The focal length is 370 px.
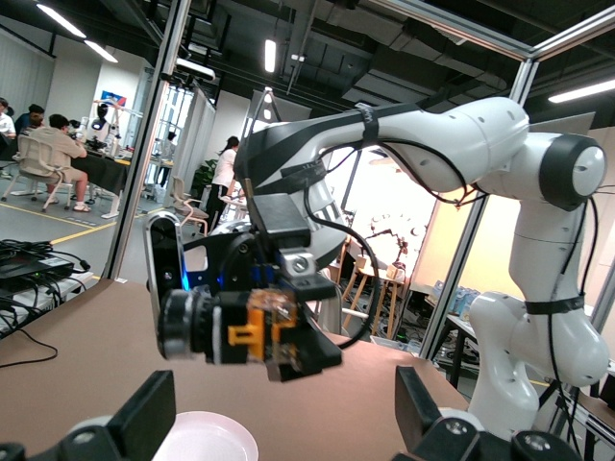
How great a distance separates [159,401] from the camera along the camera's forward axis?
0.136m

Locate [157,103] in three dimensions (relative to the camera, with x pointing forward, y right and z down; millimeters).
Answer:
(1237, -513, -440)

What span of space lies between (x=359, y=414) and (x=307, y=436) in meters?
0.204

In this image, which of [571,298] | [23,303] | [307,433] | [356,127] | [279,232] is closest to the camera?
[279,232]

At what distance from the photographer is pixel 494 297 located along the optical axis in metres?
0.832

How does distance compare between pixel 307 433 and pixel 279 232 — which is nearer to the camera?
pixel 279 232

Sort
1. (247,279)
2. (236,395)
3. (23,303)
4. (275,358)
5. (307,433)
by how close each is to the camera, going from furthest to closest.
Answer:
1. (23,303)
2. (236,395)
3. (307,433)
4. (247,279)
5. (275,358)

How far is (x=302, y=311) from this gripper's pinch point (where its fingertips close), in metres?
0.110

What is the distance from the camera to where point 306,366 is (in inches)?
10.46

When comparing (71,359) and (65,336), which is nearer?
(71,359)

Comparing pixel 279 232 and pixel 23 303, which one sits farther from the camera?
pixel 23 303

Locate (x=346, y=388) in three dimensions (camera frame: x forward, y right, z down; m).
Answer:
(1.072, 0.103, 0.445)

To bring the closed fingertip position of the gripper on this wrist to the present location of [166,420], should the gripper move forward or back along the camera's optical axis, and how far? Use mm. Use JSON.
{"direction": "back", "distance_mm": 22}

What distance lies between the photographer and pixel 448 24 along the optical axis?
1.404 meters

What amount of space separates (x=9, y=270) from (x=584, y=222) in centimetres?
139.2

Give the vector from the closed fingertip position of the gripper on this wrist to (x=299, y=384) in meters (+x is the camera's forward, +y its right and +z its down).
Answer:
(0.850, -0.021, 0.348)

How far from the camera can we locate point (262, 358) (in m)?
0.261

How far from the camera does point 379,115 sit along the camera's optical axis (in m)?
0.481

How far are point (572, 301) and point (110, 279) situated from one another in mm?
1363

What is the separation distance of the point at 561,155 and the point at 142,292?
1286 mm

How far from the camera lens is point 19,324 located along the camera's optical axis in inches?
36.74

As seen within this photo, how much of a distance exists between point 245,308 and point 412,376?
0.149 meters

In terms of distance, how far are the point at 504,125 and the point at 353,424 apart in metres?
0.744

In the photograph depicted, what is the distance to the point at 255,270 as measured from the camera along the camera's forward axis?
13.67 inches

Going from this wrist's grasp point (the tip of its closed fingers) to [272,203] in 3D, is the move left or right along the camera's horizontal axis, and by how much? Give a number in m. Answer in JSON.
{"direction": "left", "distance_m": 0.027}

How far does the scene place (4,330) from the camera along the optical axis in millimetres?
870

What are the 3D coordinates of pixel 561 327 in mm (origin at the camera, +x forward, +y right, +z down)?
(672, 457, 170)
